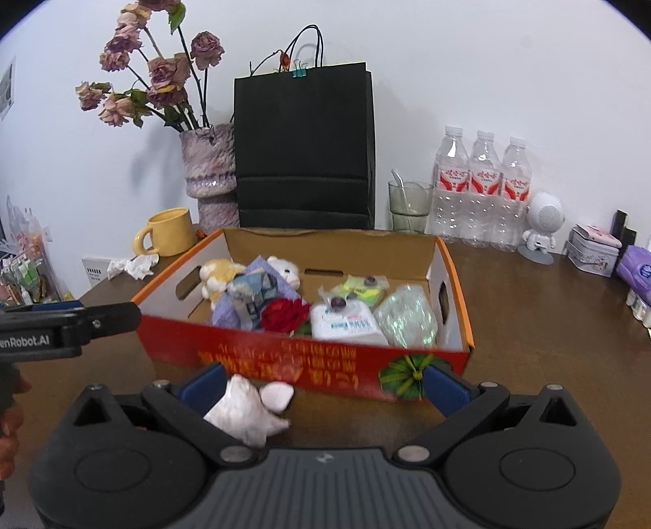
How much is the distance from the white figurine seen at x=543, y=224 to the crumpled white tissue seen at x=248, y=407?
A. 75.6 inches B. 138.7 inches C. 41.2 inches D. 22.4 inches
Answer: D
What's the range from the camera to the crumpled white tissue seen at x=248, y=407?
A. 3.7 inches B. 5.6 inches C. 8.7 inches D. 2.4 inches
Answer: C
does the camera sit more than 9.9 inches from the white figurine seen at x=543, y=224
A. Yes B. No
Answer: A
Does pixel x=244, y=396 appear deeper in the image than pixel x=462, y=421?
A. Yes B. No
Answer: A
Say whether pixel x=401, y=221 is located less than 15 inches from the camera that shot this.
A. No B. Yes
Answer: A
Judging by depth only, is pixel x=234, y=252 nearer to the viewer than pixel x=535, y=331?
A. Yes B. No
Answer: B
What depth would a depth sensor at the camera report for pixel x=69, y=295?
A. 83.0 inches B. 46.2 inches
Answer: B
